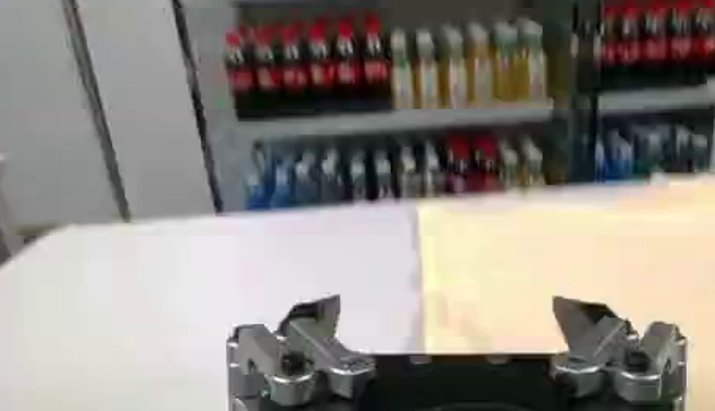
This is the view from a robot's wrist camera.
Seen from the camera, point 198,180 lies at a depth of 85.1 inches.
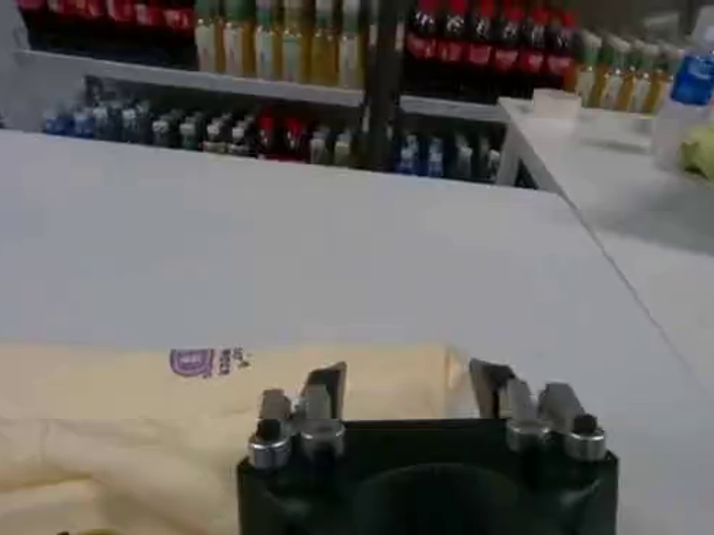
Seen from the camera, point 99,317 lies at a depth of 13.1 inches.
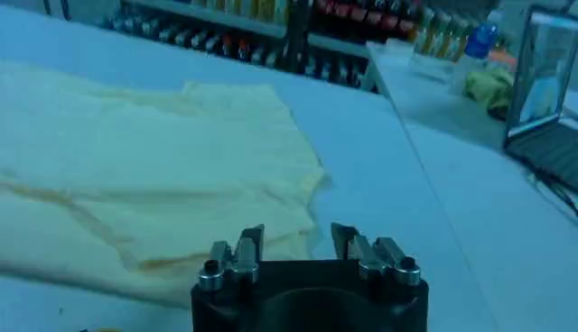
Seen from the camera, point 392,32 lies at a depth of 49.9 inches.
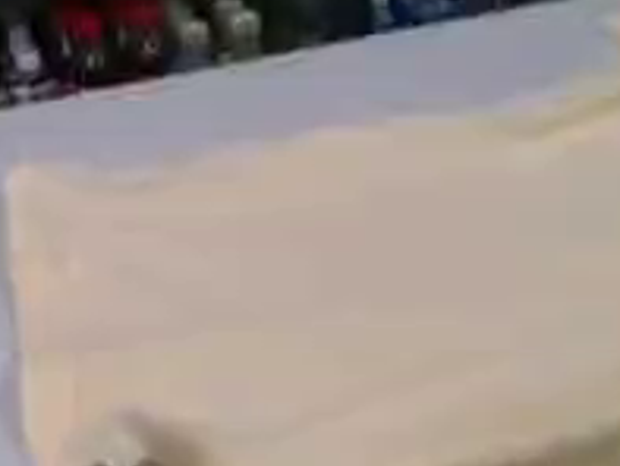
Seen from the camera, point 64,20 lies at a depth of 53.5 inches.
